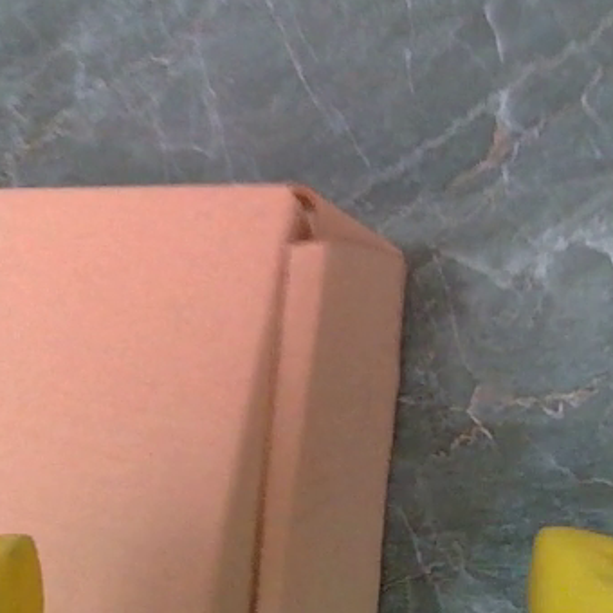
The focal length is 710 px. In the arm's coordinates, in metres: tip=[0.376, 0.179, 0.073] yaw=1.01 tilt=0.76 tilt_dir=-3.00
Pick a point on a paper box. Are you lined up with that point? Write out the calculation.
Paper box: at (141, 379)
Spot straight below the gripper: (424, 497)
Offset right in the image ≈ -0.029 m
Offset up in the image ≈ 0.024 m
Image right, in the arm's axes = (cos(yaw), sin(yaw)) = (cos(1.01), sin(1.01)) = (0.532, 0.847)
Image up, in the arm's axes = (-sin(yaw), cos(yaw)) = (-0.847, 0.532)
Move = offset right × image right + offset up × image up = -0.029 × (0.532, 0.847) + 0.024 × (-0.847, 0.532) = (-0.036, -0.012) m
New position = tip + move = (0.376, 0.179) + (-0.036, -0.012) = (0.340, 0.167) m
Distance to move = √((-0.036)² + (-0.012)²) = 0.038 m
Lined up (within 0.02 m)? 0.038 ≥ 0.02, so no
